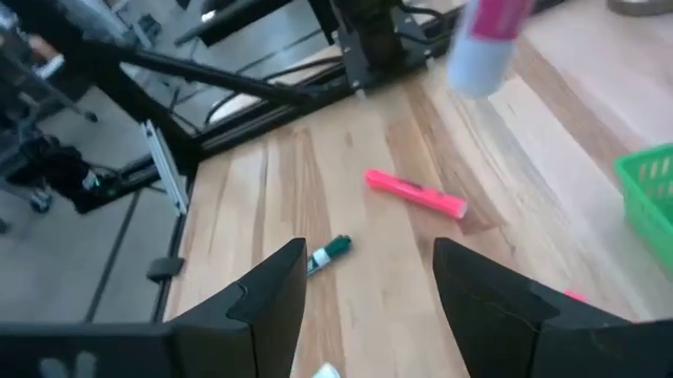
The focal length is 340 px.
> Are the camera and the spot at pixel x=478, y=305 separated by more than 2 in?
Yep
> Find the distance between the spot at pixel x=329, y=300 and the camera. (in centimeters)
33.5
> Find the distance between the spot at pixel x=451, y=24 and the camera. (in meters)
0.494
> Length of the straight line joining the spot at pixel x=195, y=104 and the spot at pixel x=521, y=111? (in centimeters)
257.1
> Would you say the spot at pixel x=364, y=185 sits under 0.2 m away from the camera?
Nope
